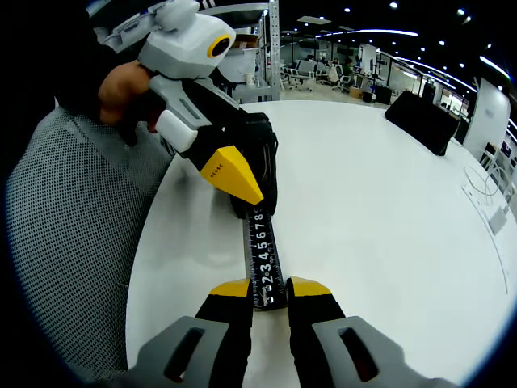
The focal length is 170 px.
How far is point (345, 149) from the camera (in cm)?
25.7
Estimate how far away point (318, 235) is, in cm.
15.3
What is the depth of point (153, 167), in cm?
23.5
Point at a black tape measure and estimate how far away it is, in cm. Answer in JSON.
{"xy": [264, 271], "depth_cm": 11.8}
